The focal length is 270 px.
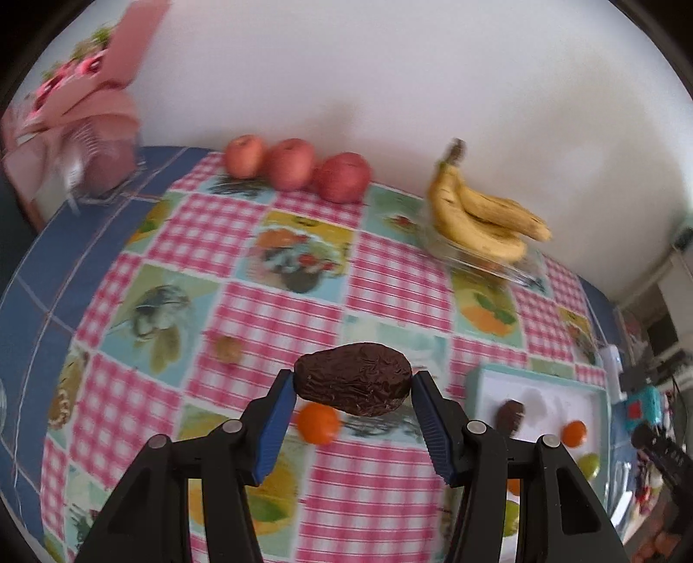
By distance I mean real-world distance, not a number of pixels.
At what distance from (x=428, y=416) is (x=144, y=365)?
24.8 cm

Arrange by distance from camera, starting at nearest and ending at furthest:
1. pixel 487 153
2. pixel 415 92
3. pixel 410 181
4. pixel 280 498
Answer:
pixel 280 498, pixel 415 92, pixel 487 153, pixel 410 181

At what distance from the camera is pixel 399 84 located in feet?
0.900

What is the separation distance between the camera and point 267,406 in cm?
8.4

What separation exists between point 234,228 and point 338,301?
15.5 cm

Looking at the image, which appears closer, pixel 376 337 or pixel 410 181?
pixel 376 337

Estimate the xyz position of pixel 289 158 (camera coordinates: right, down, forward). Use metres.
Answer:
(-0.082, -0.194, 0.308)

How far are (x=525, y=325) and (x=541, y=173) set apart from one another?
0.262m

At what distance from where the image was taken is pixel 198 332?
22.3 cm

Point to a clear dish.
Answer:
[511,271]

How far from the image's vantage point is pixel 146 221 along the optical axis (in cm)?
26.9

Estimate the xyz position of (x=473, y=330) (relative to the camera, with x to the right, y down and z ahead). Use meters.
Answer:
(0.143, 0.030, 0.289)

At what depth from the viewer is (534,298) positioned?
1.193ft

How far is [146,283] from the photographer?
0.758ft

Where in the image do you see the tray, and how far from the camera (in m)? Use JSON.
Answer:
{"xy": [559, 390], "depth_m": 0.269}

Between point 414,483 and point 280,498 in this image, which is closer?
point 280,498

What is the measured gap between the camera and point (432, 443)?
0.082 metres

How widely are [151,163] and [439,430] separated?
558 millimetres

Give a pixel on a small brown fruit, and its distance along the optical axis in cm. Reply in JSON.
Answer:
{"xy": [228, 349], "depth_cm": 20.6}

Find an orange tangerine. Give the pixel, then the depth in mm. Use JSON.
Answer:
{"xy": [317, 423], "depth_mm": 184}

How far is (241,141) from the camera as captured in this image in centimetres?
31.0
